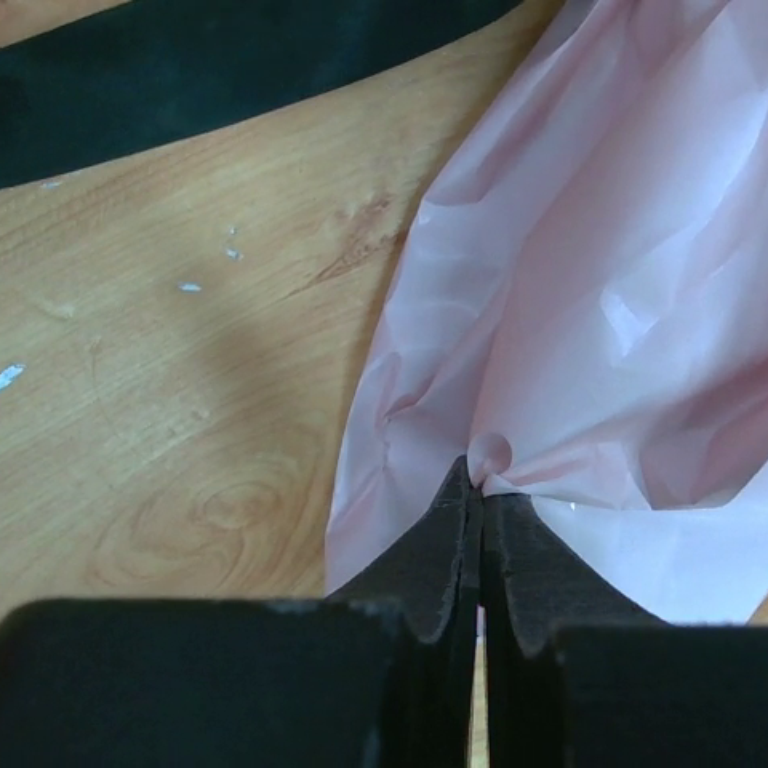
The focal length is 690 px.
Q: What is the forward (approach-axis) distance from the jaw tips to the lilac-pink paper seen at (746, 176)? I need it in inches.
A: 1.2in
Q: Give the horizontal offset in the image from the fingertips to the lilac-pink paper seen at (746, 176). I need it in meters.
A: 0.049m to the right
